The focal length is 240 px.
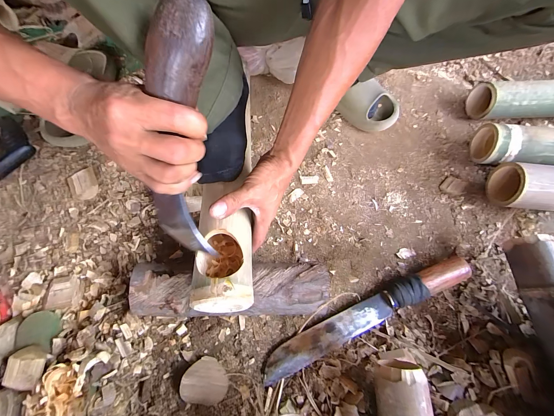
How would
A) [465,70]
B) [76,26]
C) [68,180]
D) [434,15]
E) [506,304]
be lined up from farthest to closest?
[465,70] > [76,26] > [68,180] > [506,304] > [434,15]

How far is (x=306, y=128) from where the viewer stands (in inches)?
11.10

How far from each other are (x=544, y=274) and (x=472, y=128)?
1.083ft

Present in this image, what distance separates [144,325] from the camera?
13.61 inches

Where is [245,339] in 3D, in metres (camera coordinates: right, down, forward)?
(-0.046, 0.193, 0.357)

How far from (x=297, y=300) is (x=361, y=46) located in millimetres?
307

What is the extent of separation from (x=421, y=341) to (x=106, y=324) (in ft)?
1.482

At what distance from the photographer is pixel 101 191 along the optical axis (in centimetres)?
44.4

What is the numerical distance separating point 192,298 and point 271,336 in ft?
0.488

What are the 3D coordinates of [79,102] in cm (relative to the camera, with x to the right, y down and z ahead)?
(-17.1, -9.1, 21.2)

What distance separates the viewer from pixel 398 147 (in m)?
0.509

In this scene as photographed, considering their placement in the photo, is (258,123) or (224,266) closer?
(224,266)

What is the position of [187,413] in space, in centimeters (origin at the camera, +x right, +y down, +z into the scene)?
(-11.3, 25.9, 30.8)

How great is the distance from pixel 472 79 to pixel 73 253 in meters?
0.923

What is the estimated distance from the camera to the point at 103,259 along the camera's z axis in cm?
39.9

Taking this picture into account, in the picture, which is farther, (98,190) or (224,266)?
(98,190)

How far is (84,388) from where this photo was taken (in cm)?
29.4

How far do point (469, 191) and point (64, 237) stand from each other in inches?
28.66

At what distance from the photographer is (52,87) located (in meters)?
0.211

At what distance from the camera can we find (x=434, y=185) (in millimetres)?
466

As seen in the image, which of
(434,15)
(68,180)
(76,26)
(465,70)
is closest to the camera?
(434,15)

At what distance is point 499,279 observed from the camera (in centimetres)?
40.5

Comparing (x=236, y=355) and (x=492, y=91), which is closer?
(x=236, y=355)
